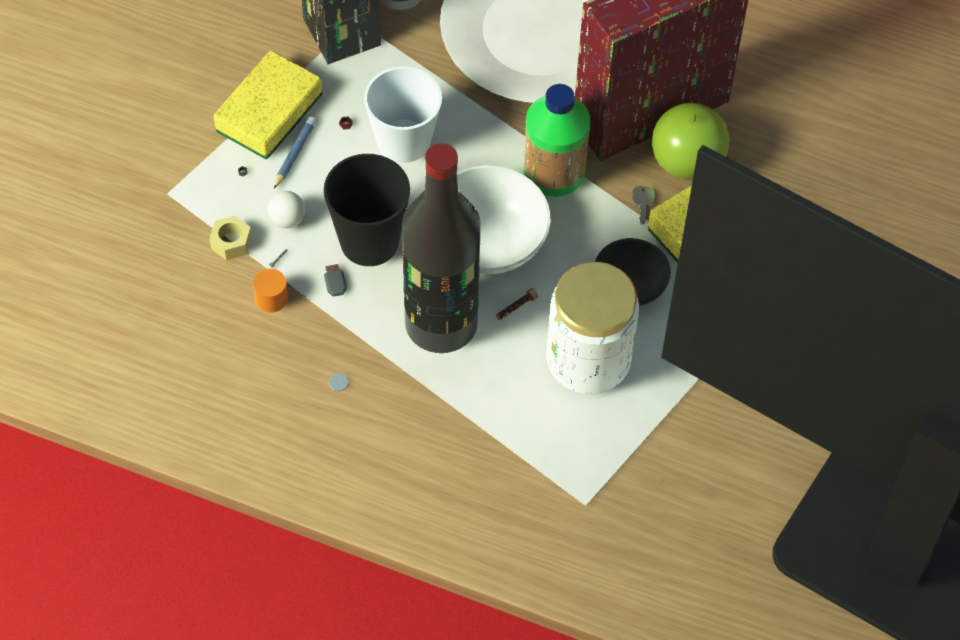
Looking at this photo, what's the depth of the pen at <295, 150>?
A) 2.4 m
B) 4.3 m
A) 2.4 m
Kindly provide the distance between the cylinder at <270, 290> and the pen at <295, 150>. Roughly is fine.
0.2 m
What's the camera's distance to the cylinder at <270, 290>?
A) 18.1 m
B) 9.1 m
C) 2.3 m
D) 4.5 m
C) 2.3 m
Camera distance of the spot at <401, 141>?
A) 2.3 m
B) 1.3 m
A) 2.3 m
Let me know the depth of the bowl at <639, 266>.
A) 3.5 m
B) 7.8 m
C) 5.2 m
D) 2.3 m
D) 2.3 m
